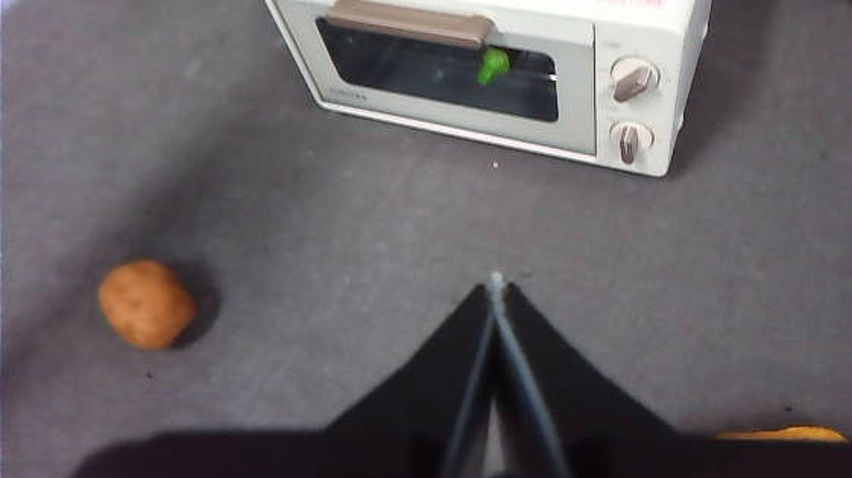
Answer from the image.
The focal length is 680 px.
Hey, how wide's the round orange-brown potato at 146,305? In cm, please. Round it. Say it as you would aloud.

eight centimetres

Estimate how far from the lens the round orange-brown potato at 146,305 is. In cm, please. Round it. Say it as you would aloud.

fifty-six centimetres

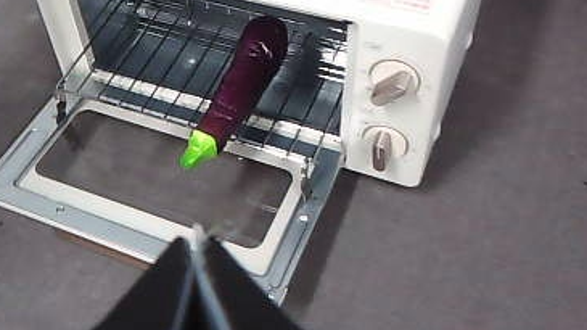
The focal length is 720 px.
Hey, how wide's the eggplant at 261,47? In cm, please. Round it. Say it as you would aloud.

four centimetres

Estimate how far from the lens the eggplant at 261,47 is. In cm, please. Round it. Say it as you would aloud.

sixty-two centimetres

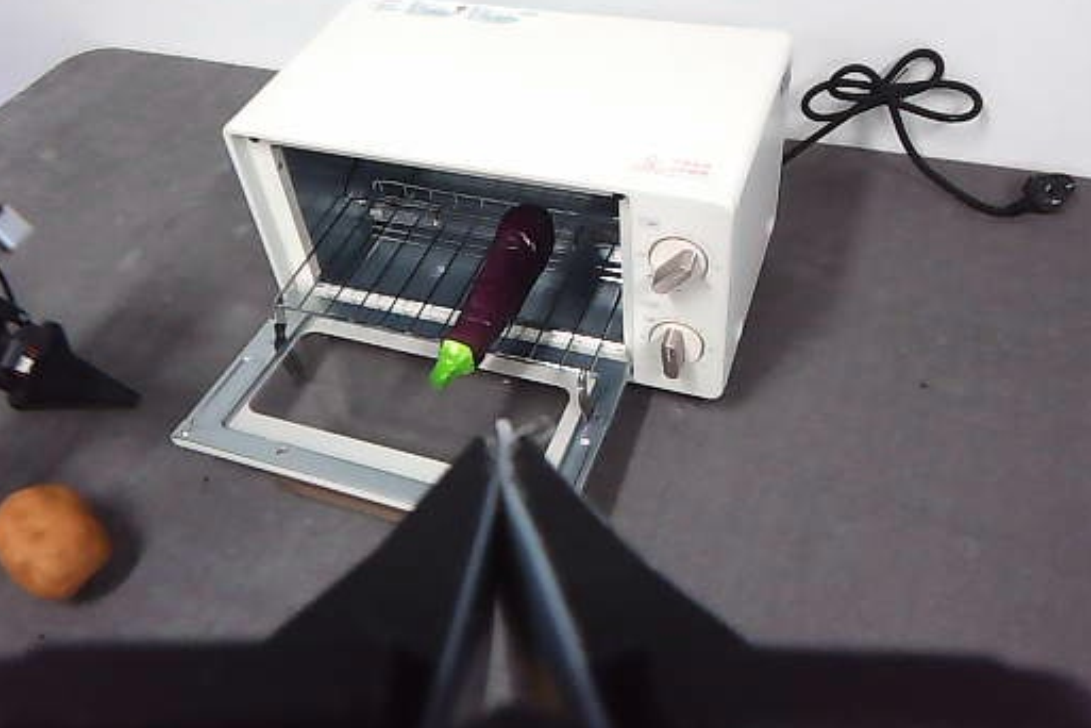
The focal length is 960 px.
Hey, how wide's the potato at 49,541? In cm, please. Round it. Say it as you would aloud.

eight centimetres

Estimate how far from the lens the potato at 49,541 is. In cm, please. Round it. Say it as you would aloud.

sixty-one centimetres

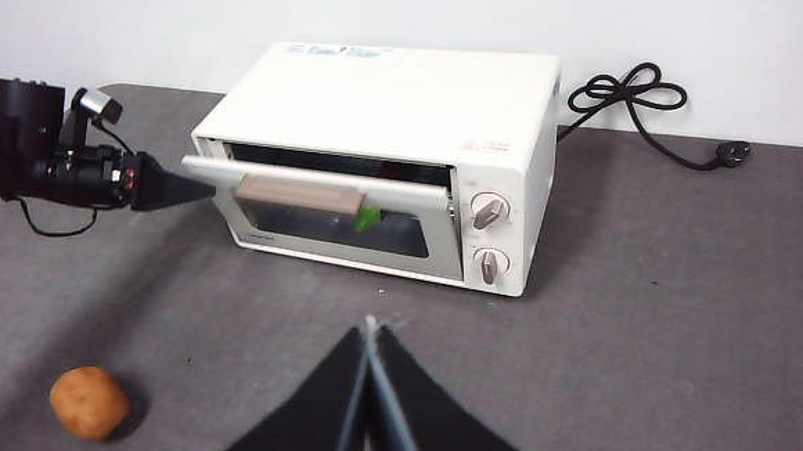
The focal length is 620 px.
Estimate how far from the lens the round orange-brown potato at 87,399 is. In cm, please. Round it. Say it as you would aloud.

sixty-two centimetres

